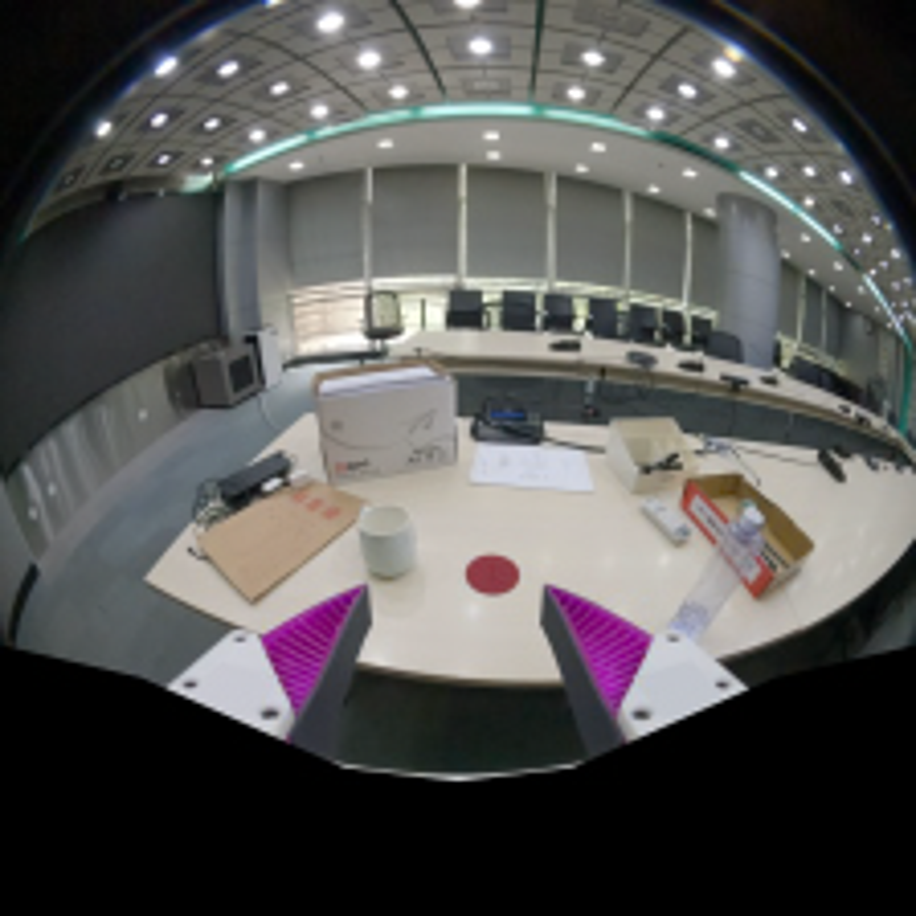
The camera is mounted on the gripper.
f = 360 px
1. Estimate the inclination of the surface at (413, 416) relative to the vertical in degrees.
around 0 deg
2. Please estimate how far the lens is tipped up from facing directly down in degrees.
around 61 deg
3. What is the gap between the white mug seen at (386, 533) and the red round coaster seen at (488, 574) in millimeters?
around 85 millimetres
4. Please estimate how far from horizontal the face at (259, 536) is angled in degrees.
around 4 deg
